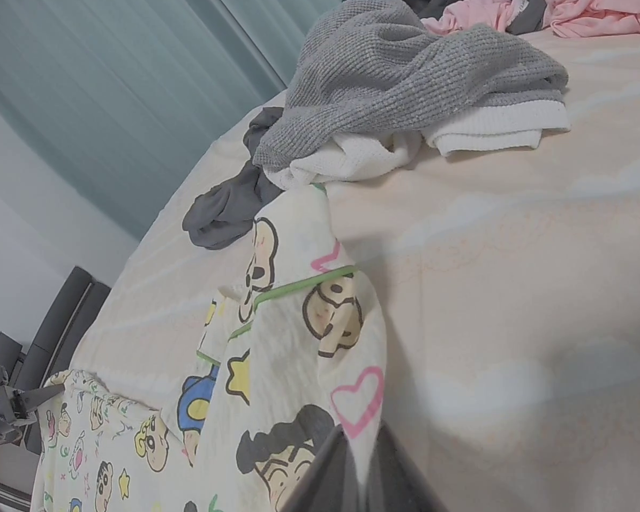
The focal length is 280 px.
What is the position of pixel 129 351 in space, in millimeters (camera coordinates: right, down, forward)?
(-222, 105, 277)

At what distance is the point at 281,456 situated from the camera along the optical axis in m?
0.081

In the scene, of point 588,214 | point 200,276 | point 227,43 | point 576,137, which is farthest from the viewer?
point 227,43

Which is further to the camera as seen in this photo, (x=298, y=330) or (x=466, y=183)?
(x=466, y=183)

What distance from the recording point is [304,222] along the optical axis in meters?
0.100

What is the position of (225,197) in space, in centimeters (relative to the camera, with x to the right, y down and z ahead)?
(-8.7, -5.3, 24.9)

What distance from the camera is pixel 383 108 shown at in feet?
0.463

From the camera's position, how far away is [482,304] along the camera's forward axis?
0.088 metres

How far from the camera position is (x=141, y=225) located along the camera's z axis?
193.7 centimetres

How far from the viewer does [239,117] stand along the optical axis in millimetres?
1314

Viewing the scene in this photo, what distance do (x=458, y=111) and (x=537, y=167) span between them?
0.053 meters

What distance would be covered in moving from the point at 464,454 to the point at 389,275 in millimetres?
81

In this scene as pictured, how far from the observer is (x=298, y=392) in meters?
0.088

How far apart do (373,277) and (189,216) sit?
237 mm

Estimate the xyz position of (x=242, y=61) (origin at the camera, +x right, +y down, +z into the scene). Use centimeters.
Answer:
(-36.7, -88.0, 111.3)

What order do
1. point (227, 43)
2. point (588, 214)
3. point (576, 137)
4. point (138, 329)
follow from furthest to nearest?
point (227, 43)
point (138, 329)
point (576, 137)
point (588, 214)

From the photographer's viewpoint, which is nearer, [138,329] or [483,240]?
[483,240]

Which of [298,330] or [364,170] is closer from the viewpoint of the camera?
[298,330]

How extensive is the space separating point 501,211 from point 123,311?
51.2 cm

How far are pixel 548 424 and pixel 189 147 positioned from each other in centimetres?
175.9

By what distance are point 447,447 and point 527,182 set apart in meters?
0.118

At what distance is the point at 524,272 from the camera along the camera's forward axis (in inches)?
3.29

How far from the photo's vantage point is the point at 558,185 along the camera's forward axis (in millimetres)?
96
